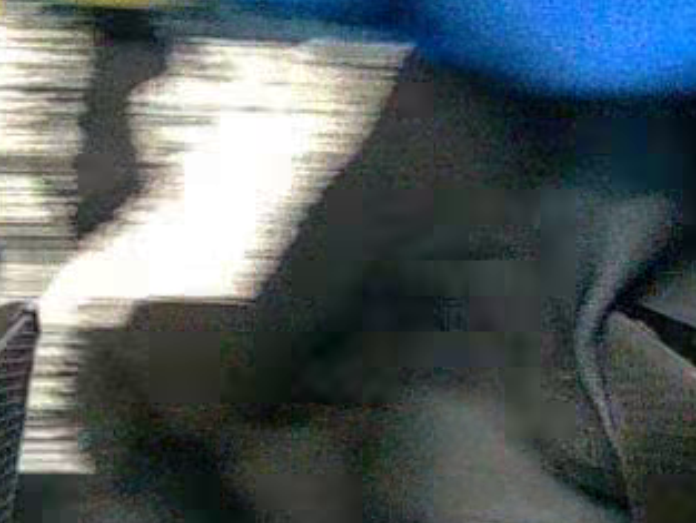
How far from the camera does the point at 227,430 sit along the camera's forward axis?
0.13 metres

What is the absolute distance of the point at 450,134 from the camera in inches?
4.66

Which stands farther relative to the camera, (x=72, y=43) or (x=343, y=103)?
(x=72, y=43)

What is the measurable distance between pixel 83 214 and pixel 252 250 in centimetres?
4.2

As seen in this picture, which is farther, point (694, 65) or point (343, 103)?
point (343, 103)

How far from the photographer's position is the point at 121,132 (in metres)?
0.14

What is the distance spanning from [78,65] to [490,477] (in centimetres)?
9.5

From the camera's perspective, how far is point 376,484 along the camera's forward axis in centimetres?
13.4

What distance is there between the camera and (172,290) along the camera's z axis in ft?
0.42

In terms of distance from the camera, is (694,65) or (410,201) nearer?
(694,65)

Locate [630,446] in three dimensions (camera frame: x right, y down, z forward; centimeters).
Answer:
(3.1, 2.0, 10.6)

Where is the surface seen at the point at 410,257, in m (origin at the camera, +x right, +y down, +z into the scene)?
(0.008, -0.001, 0.120)

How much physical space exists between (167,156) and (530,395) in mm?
63

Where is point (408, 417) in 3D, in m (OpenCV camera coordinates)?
(0.008, 0.022, 0.133)

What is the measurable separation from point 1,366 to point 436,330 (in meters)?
0.06

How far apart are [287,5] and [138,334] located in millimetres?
54

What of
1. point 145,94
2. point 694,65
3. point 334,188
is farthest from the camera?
point 145,94

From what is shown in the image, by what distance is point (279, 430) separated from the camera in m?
0.13

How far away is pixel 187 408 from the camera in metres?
0.13

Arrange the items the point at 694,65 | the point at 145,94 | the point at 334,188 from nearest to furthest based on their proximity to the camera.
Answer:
the point at 694,65
the point at 334,188
the point at 145,94

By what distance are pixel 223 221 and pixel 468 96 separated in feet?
0.12

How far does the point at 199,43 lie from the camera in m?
0.14

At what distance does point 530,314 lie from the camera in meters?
0.13
